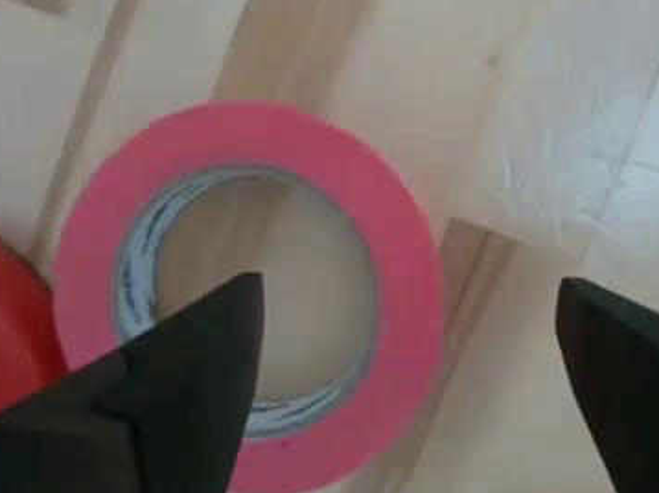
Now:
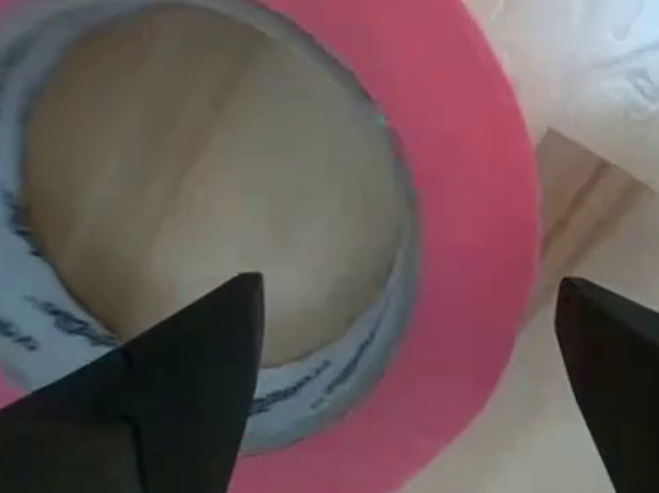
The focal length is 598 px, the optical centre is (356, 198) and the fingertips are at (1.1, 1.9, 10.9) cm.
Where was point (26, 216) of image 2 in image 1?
[155, 311]
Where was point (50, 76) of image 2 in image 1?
[171, 226]
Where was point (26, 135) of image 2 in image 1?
[156, 263]
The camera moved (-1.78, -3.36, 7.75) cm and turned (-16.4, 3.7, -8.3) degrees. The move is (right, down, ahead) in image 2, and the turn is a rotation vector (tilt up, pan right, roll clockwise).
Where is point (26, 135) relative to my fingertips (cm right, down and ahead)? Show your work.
Same point in image 1: (156, 263)
Lens distortion: small
Without the rotation = (156, 263) rotated by (16.4, -3.7, 8.3) degrees = (113, 56)
Parallax in x = 113 − 26 = 87 px
Pixels from centre = 113 − 356 = -243 px
Depth = (focal length × move right − pixels from centre × move ahead) / parallax = (598 × (-1.78) − (-243) × 7.75) / 87 = (-1064.44 − (-1883.25)) / 87 = 818.81 / 87 = 9.4 cm
Right of the camera = (x − centre x) × depth / focal length = (26 − 356) × 9.4 / 598 = -5.2 cm
Down from the camera = (y − centre y) × depth / focal length = (135 − 198) × 9.4 / 598 = -1.0 cm
From the fingertips = (right, down, depth) − fingertips = (-5.2, -1.0, 9.4) − (1.1, 1.9, 10.9) = (-6.3, -2.9, -1.5) cm
Is that point where the fingertips would close? no
